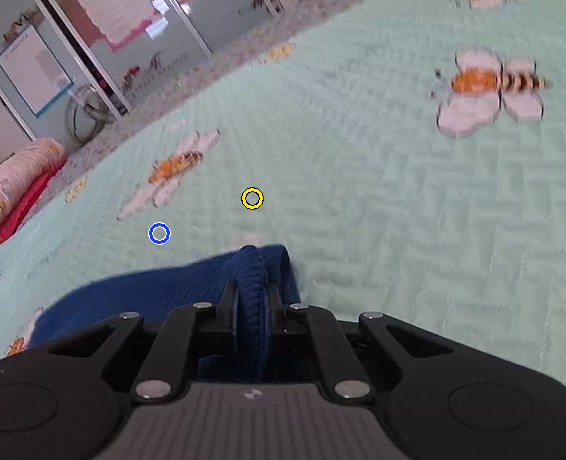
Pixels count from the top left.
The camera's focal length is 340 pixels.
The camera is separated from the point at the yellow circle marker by 27 cm.
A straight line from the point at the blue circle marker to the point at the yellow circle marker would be 11 cm long.
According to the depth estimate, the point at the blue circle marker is 32 cm from the camera.
